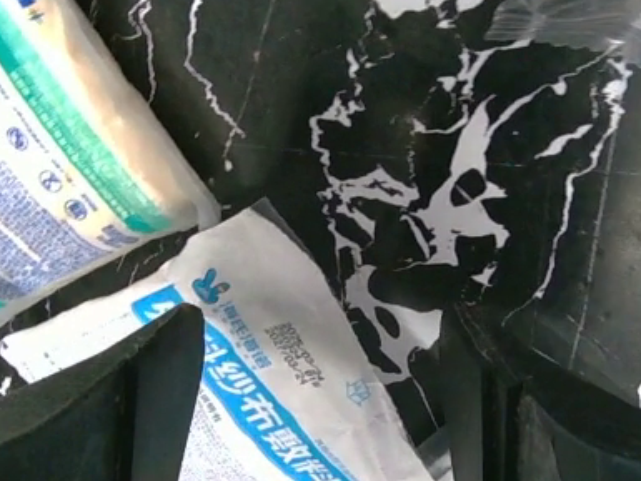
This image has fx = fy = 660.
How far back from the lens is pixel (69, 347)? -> Its depth is about 7 in.
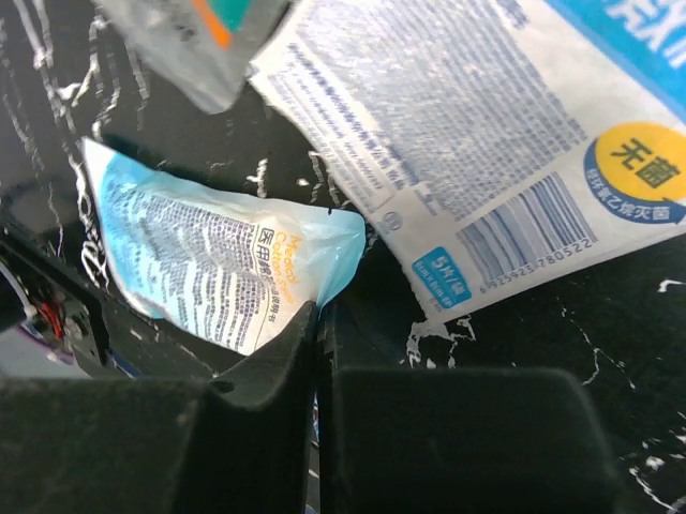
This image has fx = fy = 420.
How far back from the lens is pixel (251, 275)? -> Its depth is about 6 in.
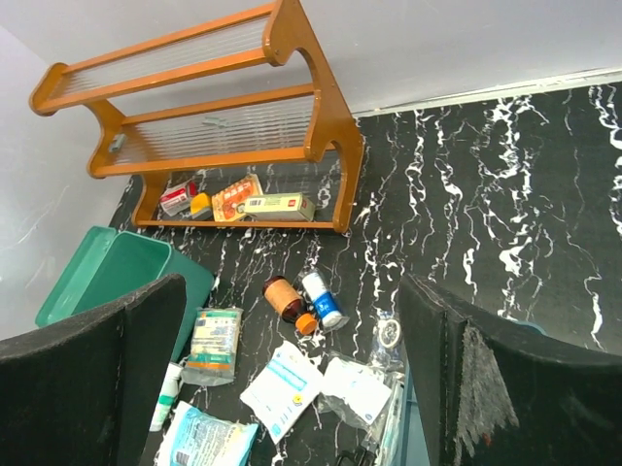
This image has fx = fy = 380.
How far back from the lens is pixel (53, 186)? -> Its depth is about 33 in.
